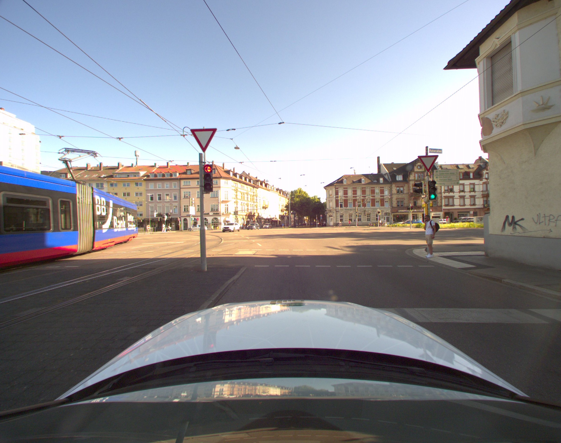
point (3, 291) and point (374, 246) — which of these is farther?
point (374, 246)

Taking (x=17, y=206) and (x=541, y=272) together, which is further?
(x=17, y=206)

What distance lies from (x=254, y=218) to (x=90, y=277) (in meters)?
68.3

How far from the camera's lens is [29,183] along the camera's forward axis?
7.03m

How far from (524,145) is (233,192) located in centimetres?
5930

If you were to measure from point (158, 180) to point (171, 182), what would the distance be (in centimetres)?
373

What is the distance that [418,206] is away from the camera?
5558 centimetres

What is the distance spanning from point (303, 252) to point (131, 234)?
1560 centimetres

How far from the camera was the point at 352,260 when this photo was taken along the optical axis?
786cm

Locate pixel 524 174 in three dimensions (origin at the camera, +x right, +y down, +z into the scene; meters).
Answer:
(7.36, -1.37, 6.42)

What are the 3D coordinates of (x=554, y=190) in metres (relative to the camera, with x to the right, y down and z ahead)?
(7.34, -0.79, 5.70)

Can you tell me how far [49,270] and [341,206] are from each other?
6206cm

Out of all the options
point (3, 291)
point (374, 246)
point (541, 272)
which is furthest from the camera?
point (374, 246)

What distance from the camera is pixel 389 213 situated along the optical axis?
189 ft

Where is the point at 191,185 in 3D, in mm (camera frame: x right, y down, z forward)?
(-25780, -9661, 58198)

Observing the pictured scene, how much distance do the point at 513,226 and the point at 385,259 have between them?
3.94 metres

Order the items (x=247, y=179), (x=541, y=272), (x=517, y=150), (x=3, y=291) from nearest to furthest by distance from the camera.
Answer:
(x=3, y=291) → (x=541, y=272) → (x=517, y=150) → (x=247, y=179)

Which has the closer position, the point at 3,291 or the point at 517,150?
the point at 3,291

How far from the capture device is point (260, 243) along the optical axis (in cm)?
1387

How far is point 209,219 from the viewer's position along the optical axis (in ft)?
191

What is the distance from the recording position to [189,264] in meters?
7.18

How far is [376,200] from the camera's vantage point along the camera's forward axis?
57476 millimetres

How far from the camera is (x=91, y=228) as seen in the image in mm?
9854
